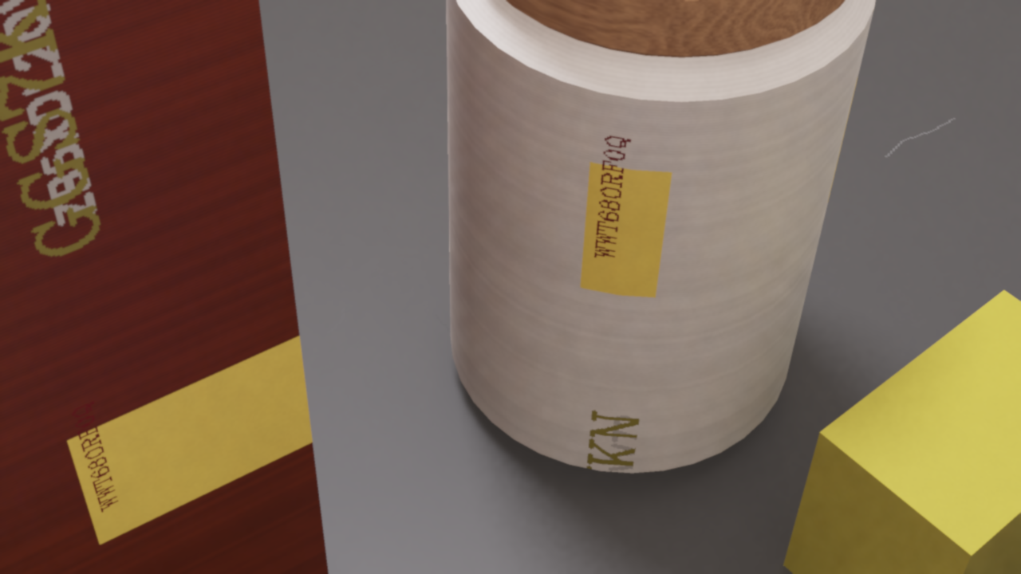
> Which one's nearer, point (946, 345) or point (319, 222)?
Point (946, 345).
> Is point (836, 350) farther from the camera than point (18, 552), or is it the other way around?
Point (836, 350).
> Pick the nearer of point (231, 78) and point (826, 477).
Point (231, 78).
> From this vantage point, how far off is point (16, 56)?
18.8 cm.
